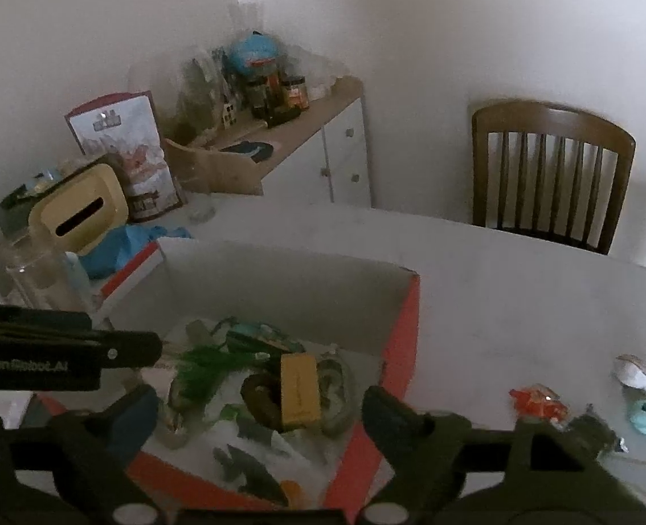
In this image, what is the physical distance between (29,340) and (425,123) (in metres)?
1.16

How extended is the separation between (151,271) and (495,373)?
356mm

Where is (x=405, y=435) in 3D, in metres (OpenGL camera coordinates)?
(0.022, -0.043, -0.100)

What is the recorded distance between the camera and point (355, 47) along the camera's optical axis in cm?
107.2

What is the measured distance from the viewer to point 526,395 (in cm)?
32.4

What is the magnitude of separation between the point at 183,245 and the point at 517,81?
96.1 centimetres

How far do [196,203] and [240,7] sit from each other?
79.0 cm

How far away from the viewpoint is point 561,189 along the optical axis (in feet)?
3.28

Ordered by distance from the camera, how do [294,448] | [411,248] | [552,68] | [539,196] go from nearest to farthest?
[294,448], [411,248], [552,68], [539,196]

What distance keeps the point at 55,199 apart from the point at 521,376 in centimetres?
62.5

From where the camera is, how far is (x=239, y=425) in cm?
29.2

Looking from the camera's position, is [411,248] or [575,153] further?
[575,153]

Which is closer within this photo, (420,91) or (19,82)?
(19,82)

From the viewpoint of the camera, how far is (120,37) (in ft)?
2.48

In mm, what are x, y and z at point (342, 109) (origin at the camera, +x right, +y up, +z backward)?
(57, 385, -1026)

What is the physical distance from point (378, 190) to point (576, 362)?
101.8 centimetres

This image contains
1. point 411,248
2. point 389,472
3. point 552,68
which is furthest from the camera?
point 552,68

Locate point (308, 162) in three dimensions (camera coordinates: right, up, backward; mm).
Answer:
(-28, 213, -884)

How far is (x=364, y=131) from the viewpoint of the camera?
1221 mm

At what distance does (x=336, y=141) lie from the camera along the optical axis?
3.311ft

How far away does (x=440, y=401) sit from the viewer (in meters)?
0.35

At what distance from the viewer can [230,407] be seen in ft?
1.02

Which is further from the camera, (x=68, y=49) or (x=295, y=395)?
(x=68, y=49)
